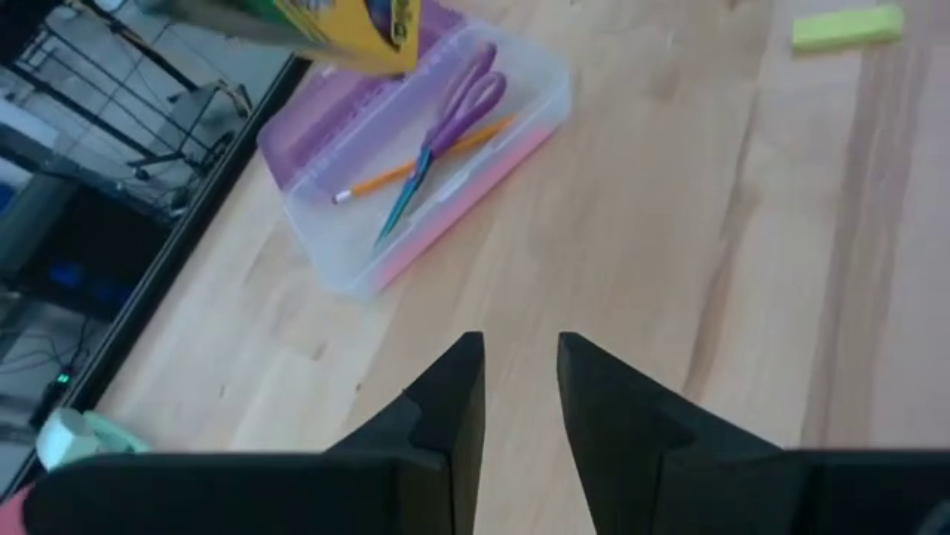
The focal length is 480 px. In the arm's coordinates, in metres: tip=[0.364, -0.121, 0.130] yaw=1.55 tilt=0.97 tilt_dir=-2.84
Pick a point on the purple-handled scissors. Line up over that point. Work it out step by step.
Purple-handled scissors: pixel (480, 86)
Where the gripper would land: (630, 461)
Error right in the image: about -0.062 m
Error up in the image: about 0.261 m
Image right, in the arm's axes = (cos(yaw), sin(yaw)) = (cos(1.55), sin(1.55)) = (0.021, 1.000)
Image up, in the arm's axes = (-sin(yaw), cos(yaw)) = (-1.000, 0.021)
Move = error right * image right + error up * image up = -0.062 * (0.021, 1.000) + 0.261 * (-1.000, 0.021) = (-0.262, -0.057) m
Target = tip + move = (0.364, -0.121) + (-0.262, -0.057) = (0.102, -0.178) m
Distance to move = sqrt((-0.262)^2 + (-0.057)^2) = 0.268 m
Already lined up (within 0.02 m)? 0.268 >= 0.02, so no
